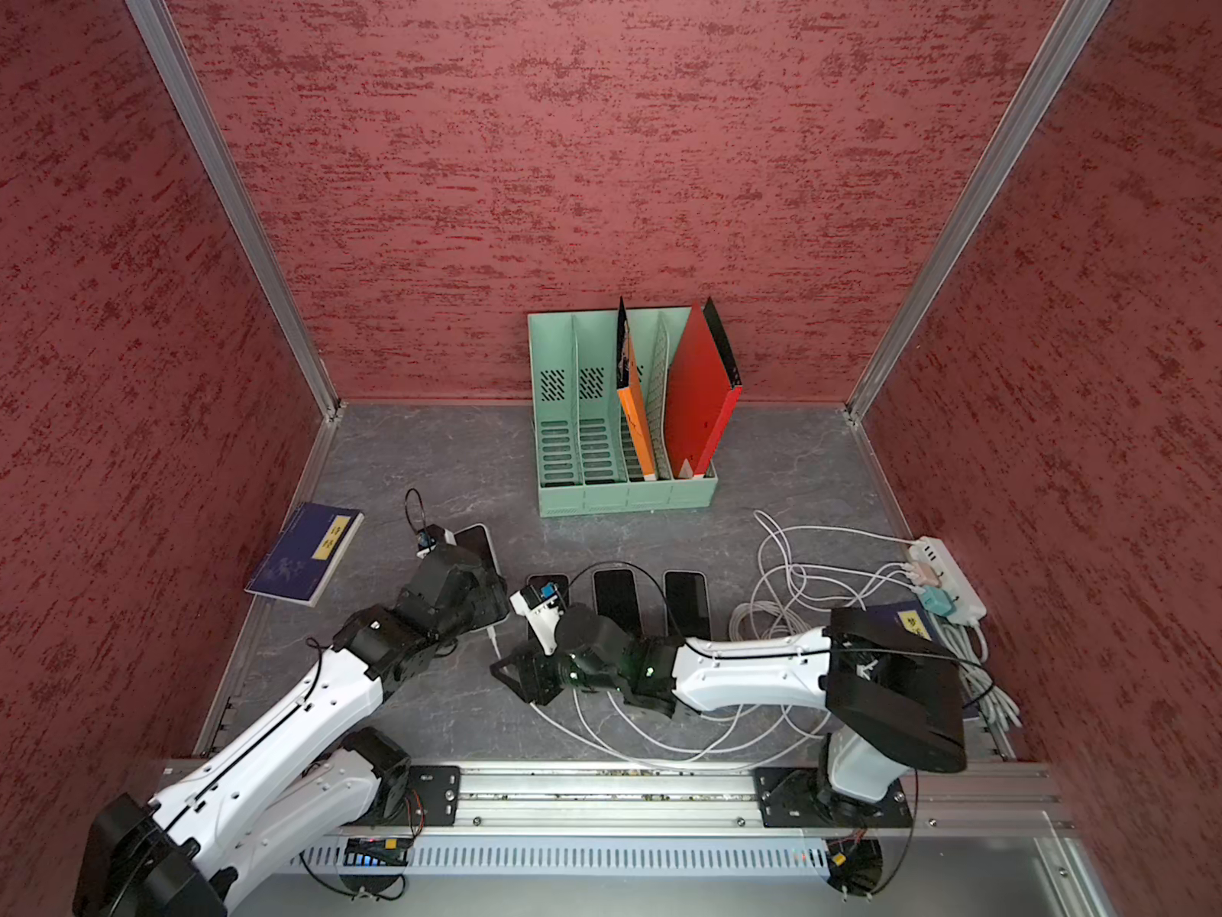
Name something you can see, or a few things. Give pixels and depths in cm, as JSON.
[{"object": "orange folder", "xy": [628, 386], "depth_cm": 82.9}, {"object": "red folder", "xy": [699, 417], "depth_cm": 91.4}, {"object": "green file organizer", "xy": [588, 463], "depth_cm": 112.8}, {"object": "grey patterned folder", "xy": [661, 345], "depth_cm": 104.9}]
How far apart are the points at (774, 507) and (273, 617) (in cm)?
92.3
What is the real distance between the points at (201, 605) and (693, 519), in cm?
83.1
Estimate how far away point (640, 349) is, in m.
1.069
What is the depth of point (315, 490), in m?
1.101
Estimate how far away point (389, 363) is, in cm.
119.3
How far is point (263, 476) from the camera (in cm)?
102.5
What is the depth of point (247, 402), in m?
0.966
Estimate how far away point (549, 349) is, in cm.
105.5
